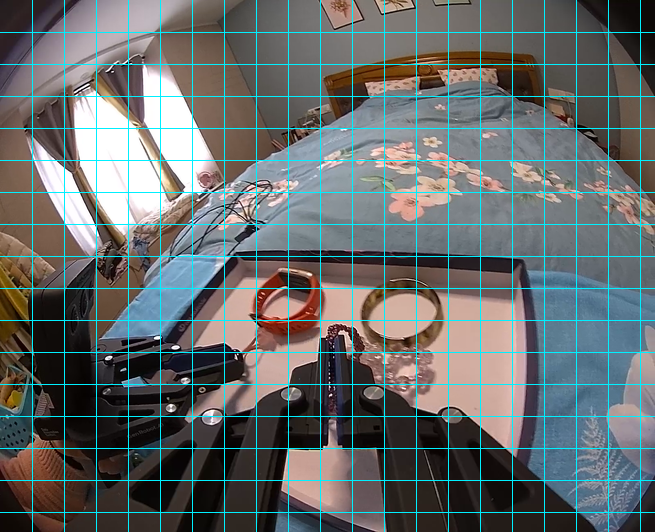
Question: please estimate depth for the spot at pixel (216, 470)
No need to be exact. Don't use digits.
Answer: five centimetres

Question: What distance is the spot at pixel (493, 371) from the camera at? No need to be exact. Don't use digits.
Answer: thirteen centimetres

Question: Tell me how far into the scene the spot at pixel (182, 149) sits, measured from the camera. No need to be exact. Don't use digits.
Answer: one hundred ninety-five centimetres

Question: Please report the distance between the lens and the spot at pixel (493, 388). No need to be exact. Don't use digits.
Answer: twelve centimetres

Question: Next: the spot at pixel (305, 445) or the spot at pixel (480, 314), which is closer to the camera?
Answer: the spot at pixel (305, 445)

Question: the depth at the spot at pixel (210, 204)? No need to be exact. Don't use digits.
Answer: ninety-six centimetres

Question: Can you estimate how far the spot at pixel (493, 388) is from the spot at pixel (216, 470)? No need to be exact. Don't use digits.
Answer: fifteen centimetres

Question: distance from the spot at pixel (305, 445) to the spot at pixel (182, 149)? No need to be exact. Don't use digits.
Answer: two hundred seventy-six centimetres

